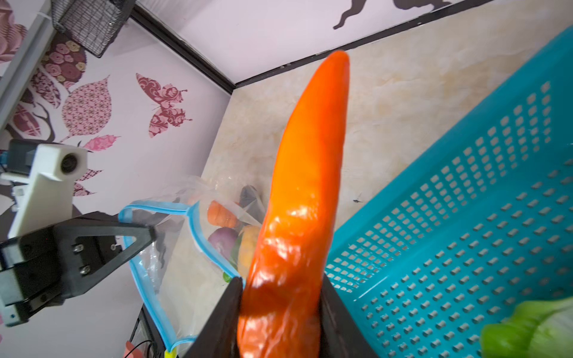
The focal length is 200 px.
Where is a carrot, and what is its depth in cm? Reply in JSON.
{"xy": [279, 321], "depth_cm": 6.9}
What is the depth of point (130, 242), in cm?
21.0
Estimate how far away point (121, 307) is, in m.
0.615
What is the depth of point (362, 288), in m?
0.254
